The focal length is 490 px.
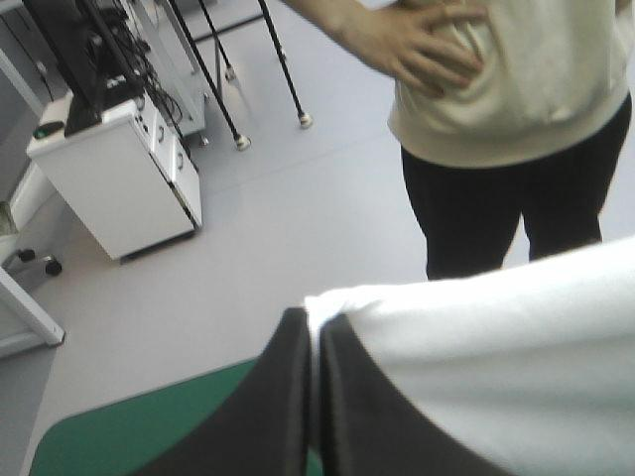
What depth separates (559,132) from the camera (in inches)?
26.25

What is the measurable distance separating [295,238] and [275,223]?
0.158 meters

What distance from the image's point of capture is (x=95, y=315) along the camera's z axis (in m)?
2.028

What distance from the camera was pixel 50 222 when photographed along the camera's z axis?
2733 mm

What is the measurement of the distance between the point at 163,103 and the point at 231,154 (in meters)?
0.460

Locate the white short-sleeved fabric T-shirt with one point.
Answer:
(496, 358)

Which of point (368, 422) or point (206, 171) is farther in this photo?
point (206, 171)

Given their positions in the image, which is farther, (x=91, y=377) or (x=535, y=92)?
(x=91, y=377)

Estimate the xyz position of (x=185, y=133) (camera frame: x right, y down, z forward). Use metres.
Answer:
(-0.715, -0.448, 2.739)

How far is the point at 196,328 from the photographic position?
1.796m

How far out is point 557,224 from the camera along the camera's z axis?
862mm

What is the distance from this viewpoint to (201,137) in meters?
2.888

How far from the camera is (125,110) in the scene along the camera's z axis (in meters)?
1.832

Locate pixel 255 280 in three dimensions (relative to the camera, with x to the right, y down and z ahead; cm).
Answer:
(-22.4, 25.8, 189.7)

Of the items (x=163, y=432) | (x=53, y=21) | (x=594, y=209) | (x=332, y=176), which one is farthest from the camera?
(x=332, y=176)

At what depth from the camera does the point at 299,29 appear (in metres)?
3.774

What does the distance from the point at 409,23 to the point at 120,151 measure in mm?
1534

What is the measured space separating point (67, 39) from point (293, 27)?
2451 mm
